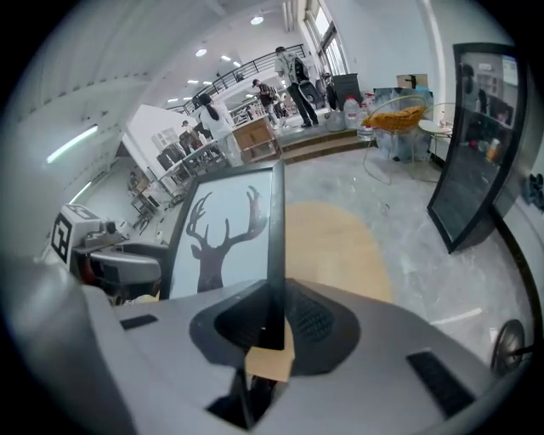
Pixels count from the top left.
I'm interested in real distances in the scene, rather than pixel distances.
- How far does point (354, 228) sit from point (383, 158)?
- Approx. 163 cm
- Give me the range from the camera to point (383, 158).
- Approx. 123 cm
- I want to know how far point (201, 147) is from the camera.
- Approx. 214 cm
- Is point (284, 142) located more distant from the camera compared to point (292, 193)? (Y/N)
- Y
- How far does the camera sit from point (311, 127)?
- Approx. 219 cm
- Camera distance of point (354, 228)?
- Approx. 32 cm
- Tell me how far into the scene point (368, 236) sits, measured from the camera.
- Approx. 29 cm
